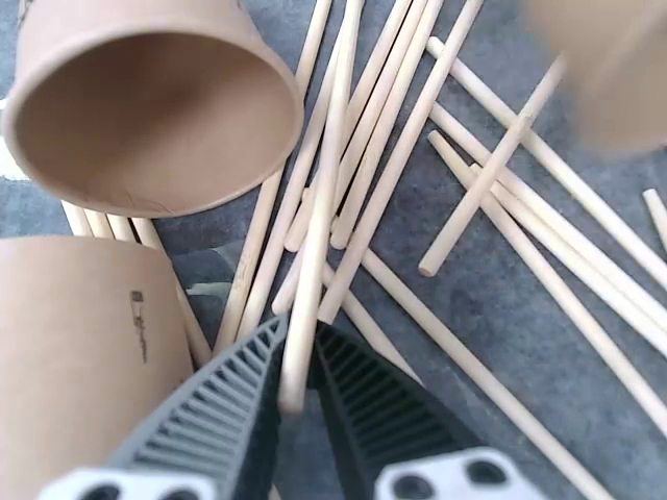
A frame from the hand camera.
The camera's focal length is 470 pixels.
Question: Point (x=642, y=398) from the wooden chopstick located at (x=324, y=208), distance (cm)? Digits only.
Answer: 11.3

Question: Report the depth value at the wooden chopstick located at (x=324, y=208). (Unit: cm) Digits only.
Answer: 11.9

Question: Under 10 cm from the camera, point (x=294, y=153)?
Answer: No

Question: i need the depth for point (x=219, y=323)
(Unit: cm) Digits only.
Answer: 15.3

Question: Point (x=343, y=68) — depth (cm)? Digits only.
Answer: 16.2

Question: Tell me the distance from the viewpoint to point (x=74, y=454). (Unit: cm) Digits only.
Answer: 8.2

